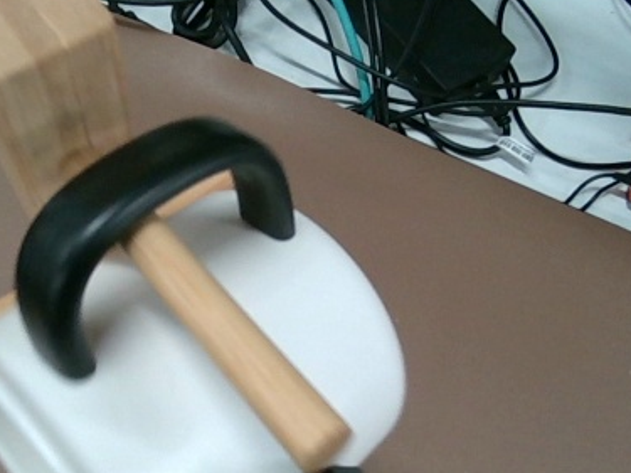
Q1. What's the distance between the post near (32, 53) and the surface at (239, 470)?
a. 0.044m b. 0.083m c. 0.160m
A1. b

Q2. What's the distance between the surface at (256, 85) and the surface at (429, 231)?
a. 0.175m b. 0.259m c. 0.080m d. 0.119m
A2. a

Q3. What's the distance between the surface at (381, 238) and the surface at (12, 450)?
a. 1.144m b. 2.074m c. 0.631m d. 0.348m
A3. d

